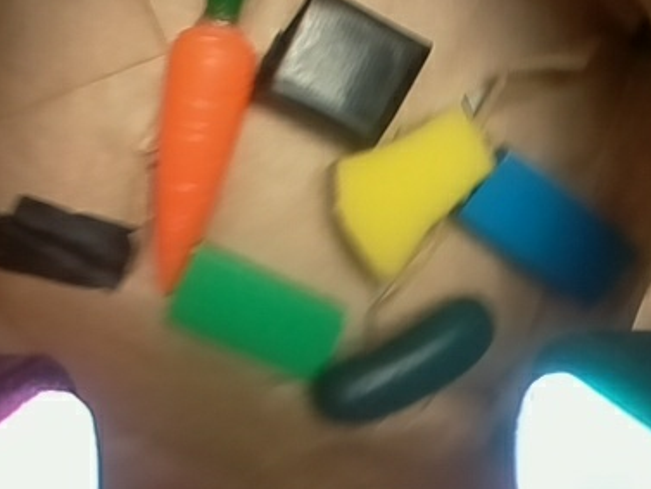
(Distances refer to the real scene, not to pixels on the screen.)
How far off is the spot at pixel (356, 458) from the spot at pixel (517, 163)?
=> Approximately 11.4 centimeters.
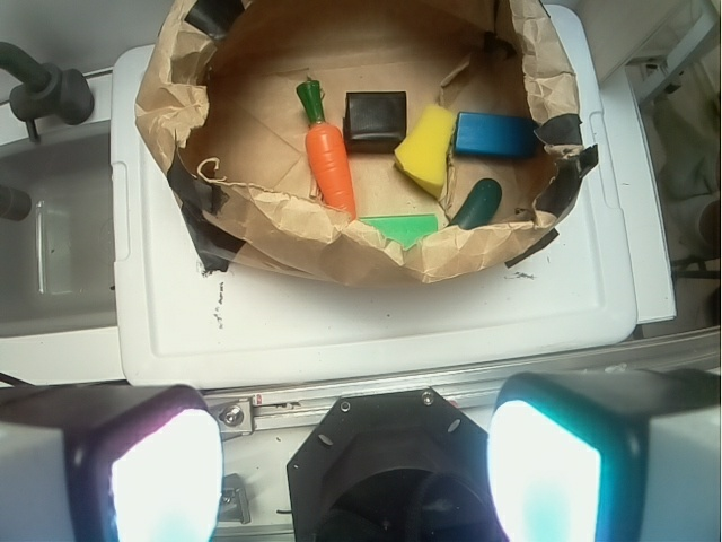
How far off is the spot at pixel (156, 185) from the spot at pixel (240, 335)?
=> Approximately 14.2 centimeters.
